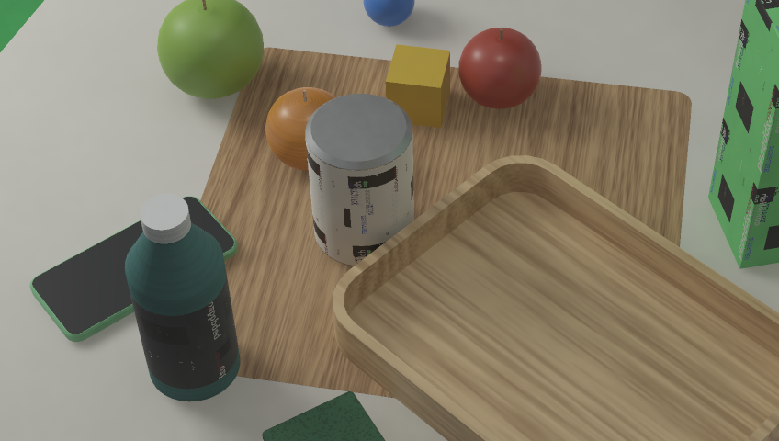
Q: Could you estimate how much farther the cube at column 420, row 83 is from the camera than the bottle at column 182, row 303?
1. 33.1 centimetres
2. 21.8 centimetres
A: 2
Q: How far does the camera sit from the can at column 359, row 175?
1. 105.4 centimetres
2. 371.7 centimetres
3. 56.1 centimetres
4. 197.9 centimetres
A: 1
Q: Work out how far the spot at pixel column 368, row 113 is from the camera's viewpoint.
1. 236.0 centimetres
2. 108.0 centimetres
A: 2
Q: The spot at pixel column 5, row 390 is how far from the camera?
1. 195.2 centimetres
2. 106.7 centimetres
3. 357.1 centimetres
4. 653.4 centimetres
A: 2
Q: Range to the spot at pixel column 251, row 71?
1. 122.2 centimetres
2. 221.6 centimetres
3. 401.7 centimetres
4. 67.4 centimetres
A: 1
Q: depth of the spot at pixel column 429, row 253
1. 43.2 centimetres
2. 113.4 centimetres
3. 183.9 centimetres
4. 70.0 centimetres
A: 2
